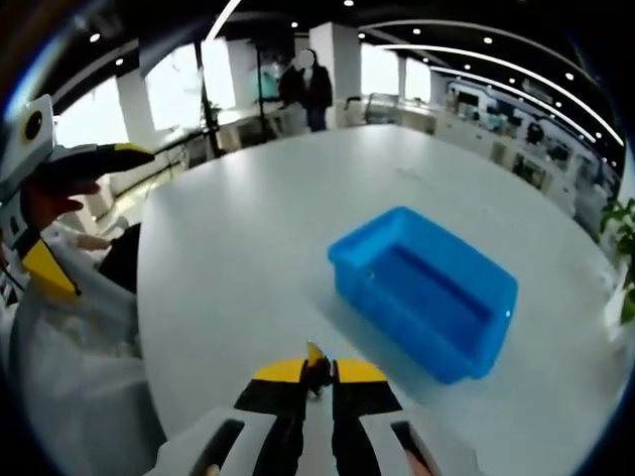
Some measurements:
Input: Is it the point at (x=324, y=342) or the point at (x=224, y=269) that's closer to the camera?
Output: the point at (x=324, y=342)
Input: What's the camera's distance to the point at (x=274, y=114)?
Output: ~1842 millimeters
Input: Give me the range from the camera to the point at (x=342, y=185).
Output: ~410 millimeters
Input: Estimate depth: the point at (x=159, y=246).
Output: ~297 millimeters
